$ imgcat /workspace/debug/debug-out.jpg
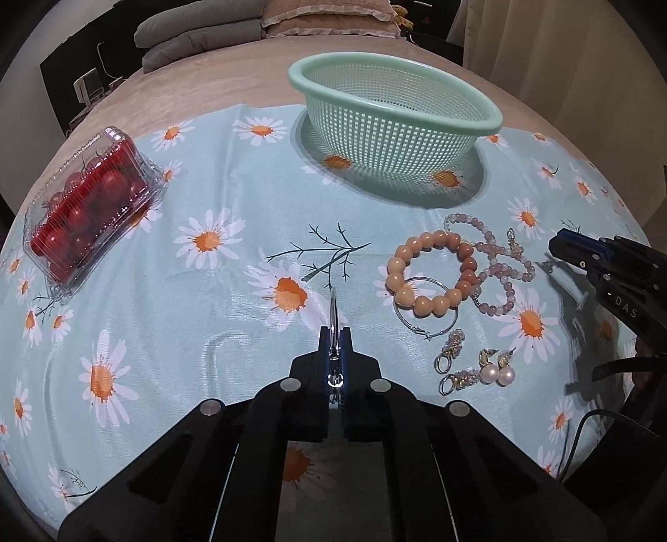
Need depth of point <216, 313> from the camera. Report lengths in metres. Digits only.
0.139
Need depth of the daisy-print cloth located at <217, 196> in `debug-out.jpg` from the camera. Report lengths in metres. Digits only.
0.188
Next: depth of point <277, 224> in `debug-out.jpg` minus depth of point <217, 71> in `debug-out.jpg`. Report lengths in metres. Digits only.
-0.250
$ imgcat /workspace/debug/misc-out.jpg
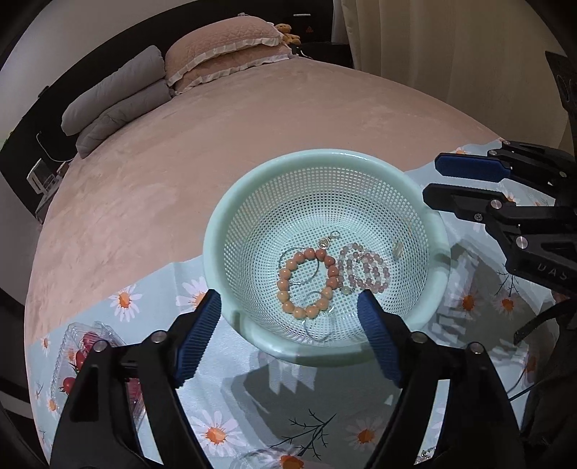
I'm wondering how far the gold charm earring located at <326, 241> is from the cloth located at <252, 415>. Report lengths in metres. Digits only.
0.199
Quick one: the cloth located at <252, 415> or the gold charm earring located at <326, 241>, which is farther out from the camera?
gold charm earring
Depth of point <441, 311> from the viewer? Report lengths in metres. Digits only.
0.185
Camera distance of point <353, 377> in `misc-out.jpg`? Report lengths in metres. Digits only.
0.166
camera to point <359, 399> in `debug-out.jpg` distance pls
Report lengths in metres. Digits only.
0.070
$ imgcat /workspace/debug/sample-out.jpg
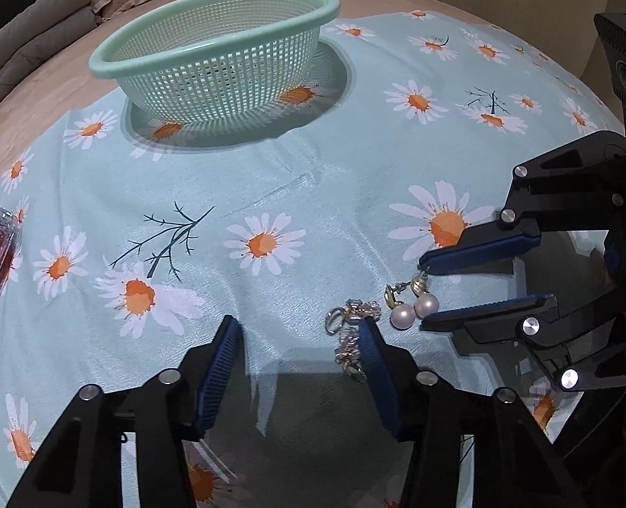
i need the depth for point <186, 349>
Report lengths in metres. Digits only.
0.115
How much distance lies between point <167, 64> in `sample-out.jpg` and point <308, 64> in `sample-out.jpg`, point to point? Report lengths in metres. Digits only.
0.120
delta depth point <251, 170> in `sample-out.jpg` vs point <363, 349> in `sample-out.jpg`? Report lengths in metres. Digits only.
0.056
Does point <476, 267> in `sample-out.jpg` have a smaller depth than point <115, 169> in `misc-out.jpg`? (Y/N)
Y
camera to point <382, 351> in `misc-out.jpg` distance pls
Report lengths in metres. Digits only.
0.078
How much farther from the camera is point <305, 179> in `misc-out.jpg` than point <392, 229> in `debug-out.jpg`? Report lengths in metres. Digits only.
0.063
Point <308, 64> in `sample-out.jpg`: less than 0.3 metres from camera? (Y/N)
Y
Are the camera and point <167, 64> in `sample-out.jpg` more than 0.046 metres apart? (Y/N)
Y
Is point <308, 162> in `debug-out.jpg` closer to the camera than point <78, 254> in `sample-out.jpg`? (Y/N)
N
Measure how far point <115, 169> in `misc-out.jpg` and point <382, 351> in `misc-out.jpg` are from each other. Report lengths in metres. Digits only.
0.720
